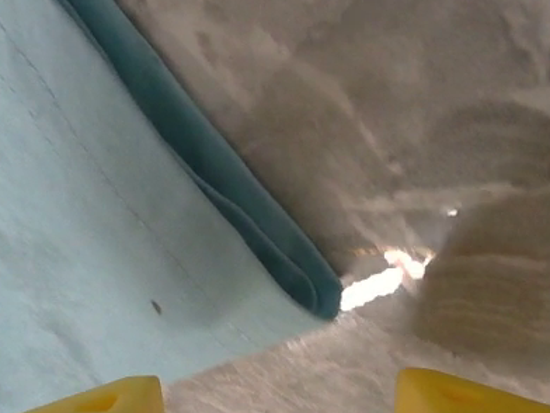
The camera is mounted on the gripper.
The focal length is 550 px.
Operator: Checking: how far is point <453, 274> from my camera right now in mm? Use a full sentence.
Robot: Looking through the camera, point <453, 274> is about 90 millimeters away.
Operator: how far away is point <472, 125> from point <469, 222>
Use mm. Use a full sentence.
Robot: Taking depth into account, point <469, 222> and point <472, 125> are 16 millimeters apart.
Operator: How far does the camera sit from point <101, 377> in mm? Use a full sentence.
Robot: The photo places point <101, 377> at a depth of 137 millimeters.
